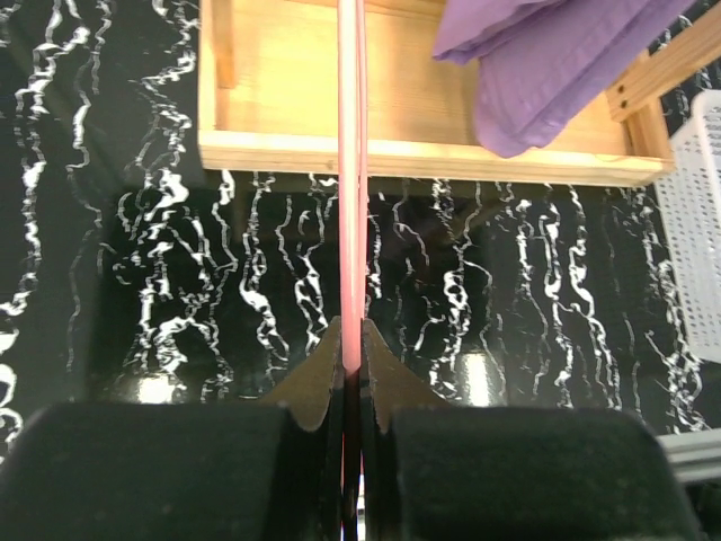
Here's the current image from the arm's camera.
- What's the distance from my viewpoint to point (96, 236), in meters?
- 0.414 m.
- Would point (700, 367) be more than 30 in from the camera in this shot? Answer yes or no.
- No.
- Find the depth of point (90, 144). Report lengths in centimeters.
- 43.2 cm.
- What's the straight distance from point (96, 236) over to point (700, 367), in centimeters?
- 71.2 cm.
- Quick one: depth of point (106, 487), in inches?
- 1.2 in.
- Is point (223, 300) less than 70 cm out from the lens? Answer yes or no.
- Yes.
